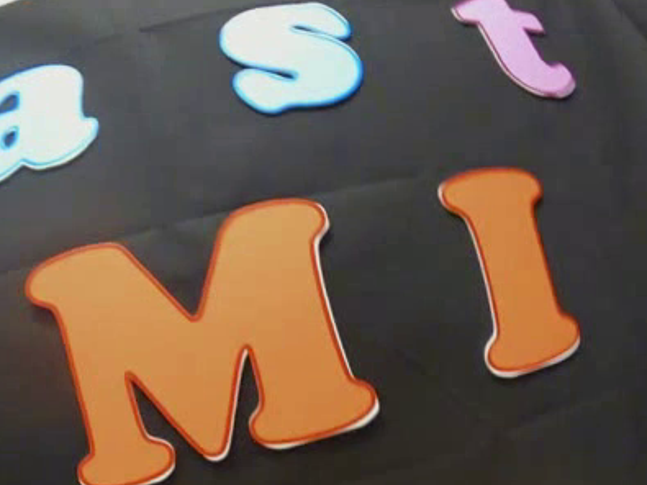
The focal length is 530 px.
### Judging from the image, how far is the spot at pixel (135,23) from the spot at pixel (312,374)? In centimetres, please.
That's roughly 67.4 cm.

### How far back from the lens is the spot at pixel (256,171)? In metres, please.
Depth: 0.689 m.

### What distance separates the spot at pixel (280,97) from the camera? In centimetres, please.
The spot at pixel (280,97) sits about 74.3 cm away.

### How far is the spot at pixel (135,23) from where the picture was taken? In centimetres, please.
74.5 cm from the camera.

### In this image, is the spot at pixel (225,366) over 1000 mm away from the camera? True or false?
False.

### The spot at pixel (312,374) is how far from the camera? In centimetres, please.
About 61.9 cm.

